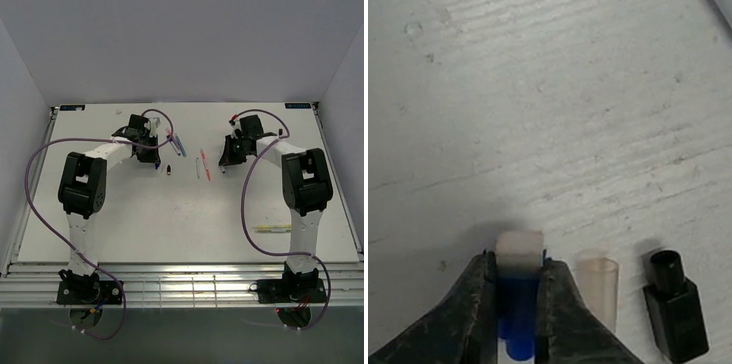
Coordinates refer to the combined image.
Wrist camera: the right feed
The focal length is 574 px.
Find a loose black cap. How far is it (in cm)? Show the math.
Pixel: (674, 306)
Edge pixels: (648, 312), (698, 299)
Apparent size = sqrt((698 - 648)**2 + (312 - 299)**2) = 52 px
Physical size ~ 1.5 cm
Distance from the camera = focal length * physical size / apparent size = 574 * 1.5 / 52 = 16.6 cm
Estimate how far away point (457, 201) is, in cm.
14.9
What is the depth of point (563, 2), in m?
0.142
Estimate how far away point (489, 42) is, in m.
0.140
